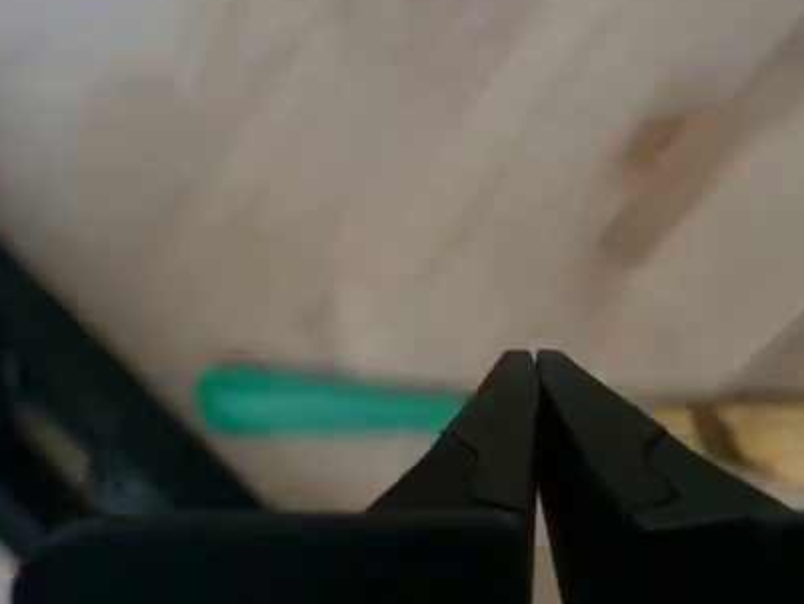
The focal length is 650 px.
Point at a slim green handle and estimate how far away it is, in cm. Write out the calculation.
Position in the image: (259, 403)
Opposite edges: (332, 376), (332, 432)
Apparent size = 432 - 376 = 56 px
True size ≈ 1.6 cm
Depth = focal length * true size / apparent size = 650 * 1.6 / 56 = 18.6 cm
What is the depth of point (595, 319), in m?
0.162
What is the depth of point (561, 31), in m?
0.151
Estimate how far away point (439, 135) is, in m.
0.165
